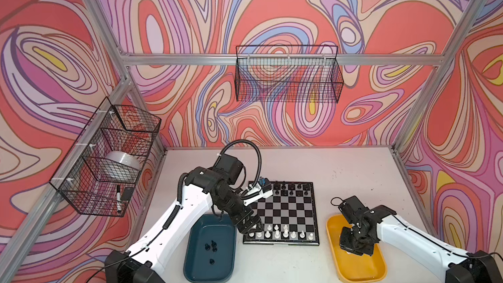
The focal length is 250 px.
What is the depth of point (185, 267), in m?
0.80
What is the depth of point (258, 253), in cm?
90.2
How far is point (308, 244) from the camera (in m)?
0.91
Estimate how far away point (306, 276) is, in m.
0.84
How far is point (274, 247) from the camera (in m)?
0.91
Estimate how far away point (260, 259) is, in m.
0.89
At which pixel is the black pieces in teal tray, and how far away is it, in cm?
(214, 246), 89.2 cm
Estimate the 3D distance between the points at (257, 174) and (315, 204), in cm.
42.3
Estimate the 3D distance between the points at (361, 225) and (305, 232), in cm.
32.1
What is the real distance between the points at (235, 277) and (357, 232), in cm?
43.8
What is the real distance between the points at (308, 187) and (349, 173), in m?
0.23
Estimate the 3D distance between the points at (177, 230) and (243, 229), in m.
0.23
